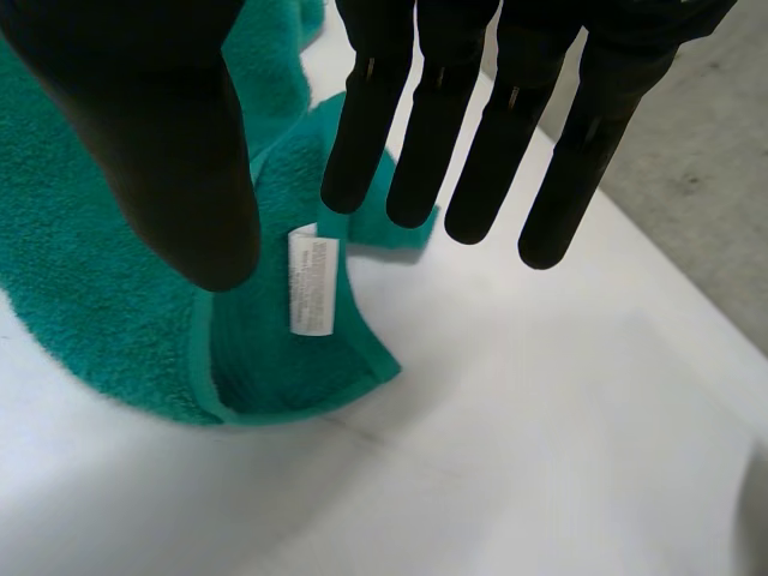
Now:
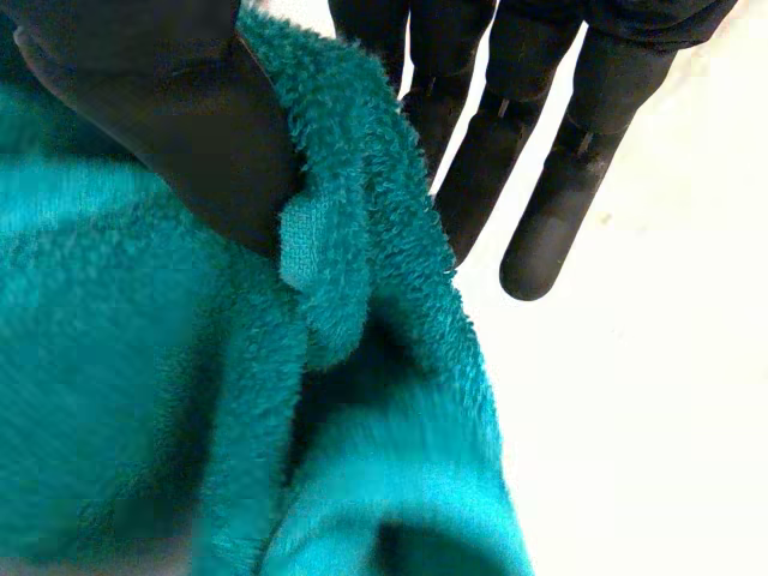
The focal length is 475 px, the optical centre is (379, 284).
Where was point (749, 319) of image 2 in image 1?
out of view
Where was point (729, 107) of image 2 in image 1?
out of view
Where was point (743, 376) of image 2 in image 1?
out of view
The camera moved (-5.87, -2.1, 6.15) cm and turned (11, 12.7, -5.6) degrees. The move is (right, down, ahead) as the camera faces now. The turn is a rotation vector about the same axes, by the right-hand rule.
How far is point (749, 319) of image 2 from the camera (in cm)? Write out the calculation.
Match in image 1: out of view, so can't triangulate
Depth by eye: about 48.0 cm
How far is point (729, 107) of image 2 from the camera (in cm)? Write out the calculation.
Match in image 1: out of view, so can't triangulate
Depth by eye: about 47.9 cm
